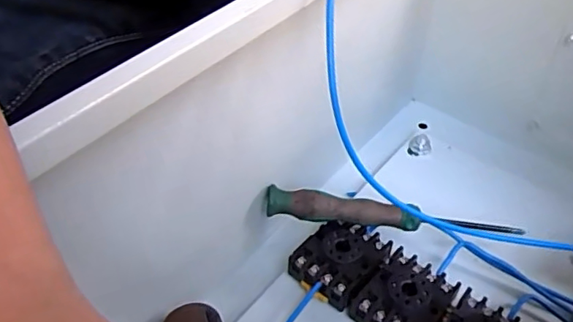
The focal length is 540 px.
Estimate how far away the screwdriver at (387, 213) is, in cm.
32.5
